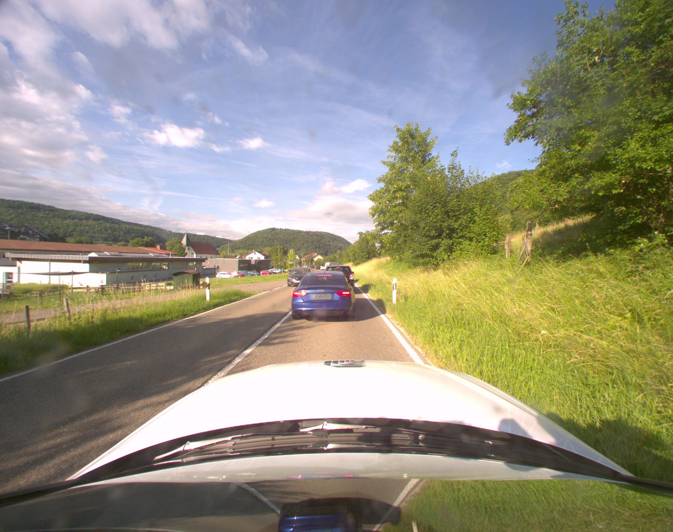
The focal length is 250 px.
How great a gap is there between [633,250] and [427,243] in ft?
36.9

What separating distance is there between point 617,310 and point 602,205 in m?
4.60

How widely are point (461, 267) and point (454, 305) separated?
16.7 feet

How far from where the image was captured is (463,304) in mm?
6646

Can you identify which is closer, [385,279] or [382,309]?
[382,309]

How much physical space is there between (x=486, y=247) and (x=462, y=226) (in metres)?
1.85

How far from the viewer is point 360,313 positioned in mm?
8211

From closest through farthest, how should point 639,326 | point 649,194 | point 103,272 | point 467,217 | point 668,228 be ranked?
point 639,326 → point 649,194 → point 668,228 → point 467,217 → point 103,272

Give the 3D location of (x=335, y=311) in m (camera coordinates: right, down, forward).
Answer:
(-0.14, 1.22, 6.57)

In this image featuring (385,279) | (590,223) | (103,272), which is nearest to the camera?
(590,223)

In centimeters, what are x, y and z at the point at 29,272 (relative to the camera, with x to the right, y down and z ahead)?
(-5283, 125, 4266)

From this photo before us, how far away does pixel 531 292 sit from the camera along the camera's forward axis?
17.8ft

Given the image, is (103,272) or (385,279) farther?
(103,272)

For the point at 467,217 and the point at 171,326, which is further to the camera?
the point at 467,217

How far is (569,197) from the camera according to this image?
6.36m

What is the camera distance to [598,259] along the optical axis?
6123 millimetres

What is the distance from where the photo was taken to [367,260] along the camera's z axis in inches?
2264

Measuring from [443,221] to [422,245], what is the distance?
3.03 meters

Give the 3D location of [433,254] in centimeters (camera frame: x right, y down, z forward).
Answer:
(613, -68, 1672)

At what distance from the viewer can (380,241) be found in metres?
27.7

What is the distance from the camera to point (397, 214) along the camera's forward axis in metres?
23.4

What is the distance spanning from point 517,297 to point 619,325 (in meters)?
2.13

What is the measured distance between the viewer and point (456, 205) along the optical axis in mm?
15469
